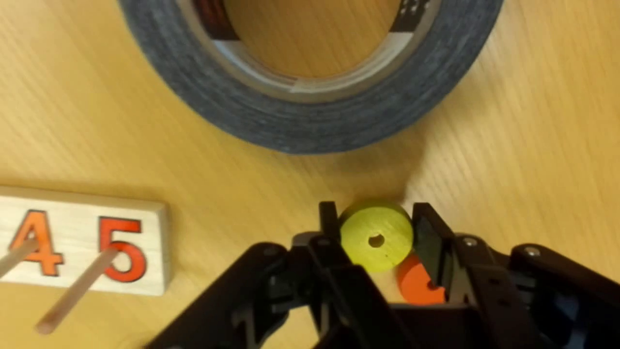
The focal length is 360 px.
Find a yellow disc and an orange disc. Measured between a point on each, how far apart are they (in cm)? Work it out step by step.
Yellow disc: at (375, 255), depth ~ 16.7 cm
Orange disc: at (417, 286), depth ~ 19.6 cm
Offset in the image plane ~ 3.7 cm
Depth offset = 19.6 - 16.7 = 2.9 cm
Total distance = sqrt(offset in the image plane**2 + depth offset**2) = sqrt(3.7**2 + 2.9**2) = 4.7 cm
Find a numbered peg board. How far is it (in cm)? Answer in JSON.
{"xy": [155, 232], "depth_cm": 18.5}
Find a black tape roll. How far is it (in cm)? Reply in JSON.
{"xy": [300, 128], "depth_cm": 12.6}
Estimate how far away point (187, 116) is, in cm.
17.3
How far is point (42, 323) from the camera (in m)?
0.141
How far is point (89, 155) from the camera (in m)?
0.182
